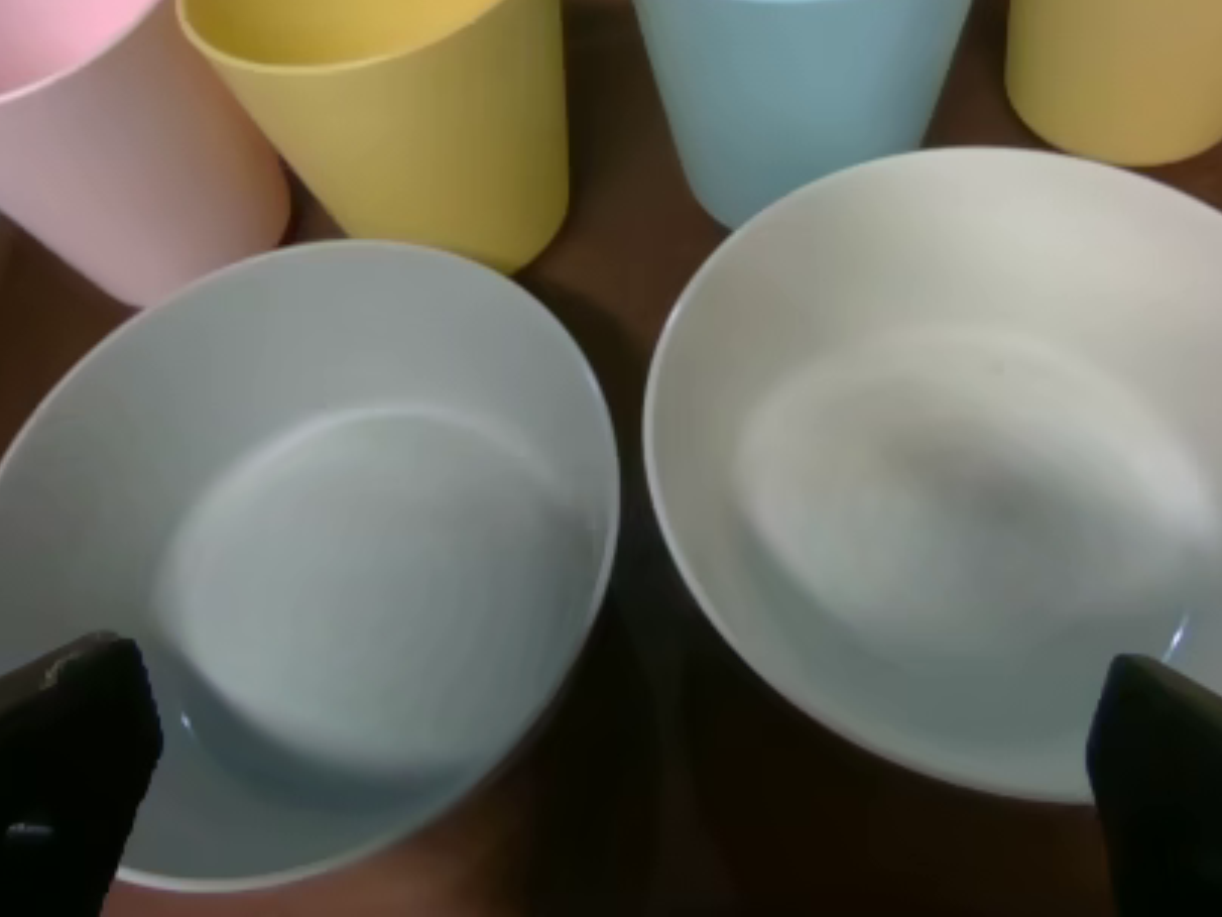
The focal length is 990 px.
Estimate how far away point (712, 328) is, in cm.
19.0
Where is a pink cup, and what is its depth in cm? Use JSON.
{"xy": [16, 52], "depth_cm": 24.3}
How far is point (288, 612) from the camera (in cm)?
21.1
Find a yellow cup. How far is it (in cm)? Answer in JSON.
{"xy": [364, 4], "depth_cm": 24.1}
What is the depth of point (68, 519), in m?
0.20
